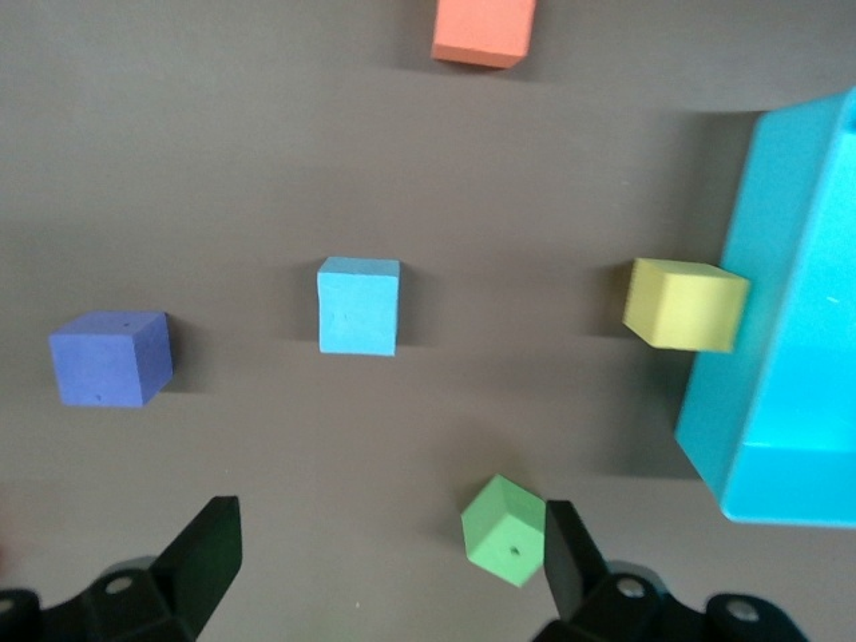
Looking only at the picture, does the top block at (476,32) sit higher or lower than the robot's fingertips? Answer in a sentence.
In the picture, the top block at (476,32) appears higher than the robot's fingertips.
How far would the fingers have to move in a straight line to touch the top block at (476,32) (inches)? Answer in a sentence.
Right now, the top block at (476,32) is 11.9 in from the gripper tips.
